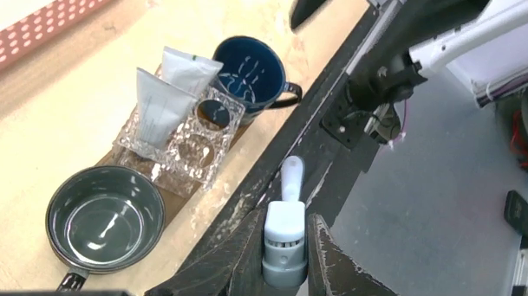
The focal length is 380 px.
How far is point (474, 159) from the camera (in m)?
0.766
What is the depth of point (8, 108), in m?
0.394
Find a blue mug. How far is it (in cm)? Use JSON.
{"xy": [251, 75], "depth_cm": 49.1}
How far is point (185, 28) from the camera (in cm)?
53.0
